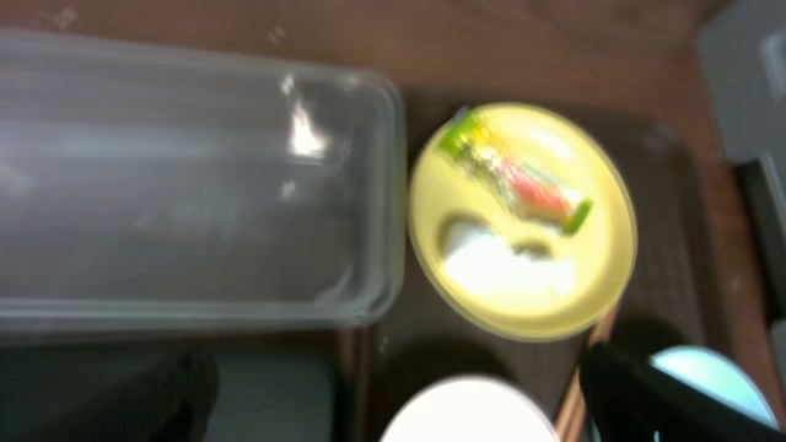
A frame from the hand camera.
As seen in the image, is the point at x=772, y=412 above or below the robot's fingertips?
In the image, the point at x=772, y=412 is below the robot's fingertips.

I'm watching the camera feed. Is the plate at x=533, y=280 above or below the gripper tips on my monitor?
In the photo, the plate at x=533, y=280 is above the gripper tips.

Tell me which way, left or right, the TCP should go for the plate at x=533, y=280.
Pretty sure it's right.

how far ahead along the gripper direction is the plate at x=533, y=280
7.4 in or so.

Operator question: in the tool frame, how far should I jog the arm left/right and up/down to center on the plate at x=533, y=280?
Move 4.3 in to the right and 4.2 in down.

